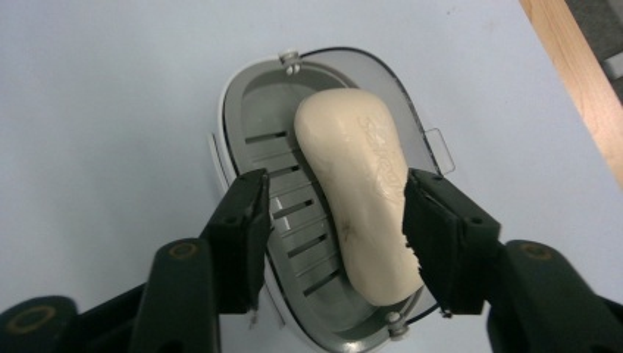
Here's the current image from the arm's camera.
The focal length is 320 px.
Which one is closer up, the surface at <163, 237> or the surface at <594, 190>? the surface at <163, 237>
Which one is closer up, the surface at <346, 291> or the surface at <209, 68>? the surface at <346, 291>
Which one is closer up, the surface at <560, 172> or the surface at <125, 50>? the surface at <125, 50>
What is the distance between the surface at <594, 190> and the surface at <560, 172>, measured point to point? approximately 27mm
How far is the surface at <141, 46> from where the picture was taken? approximately 178mm
